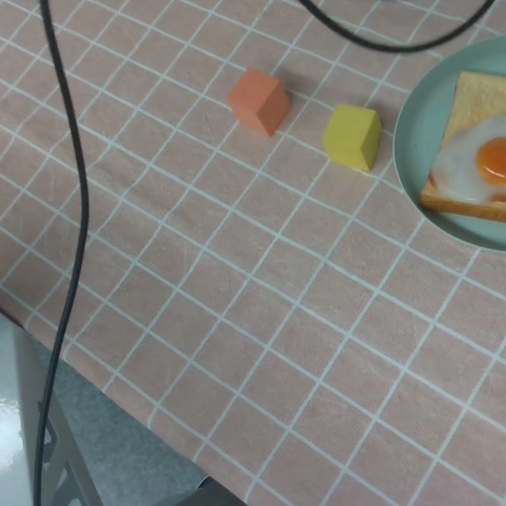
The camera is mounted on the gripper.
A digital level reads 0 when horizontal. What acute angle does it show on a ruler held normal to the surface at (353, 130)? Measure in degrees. 87
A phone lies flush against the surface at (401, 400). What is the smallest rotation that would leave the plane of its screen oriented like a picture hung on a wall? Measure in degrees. 90
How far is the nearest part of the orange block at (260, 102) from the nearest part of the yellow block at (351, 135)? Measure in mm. 55
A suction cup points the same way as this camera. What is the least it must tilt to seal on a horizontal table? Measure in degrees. 29
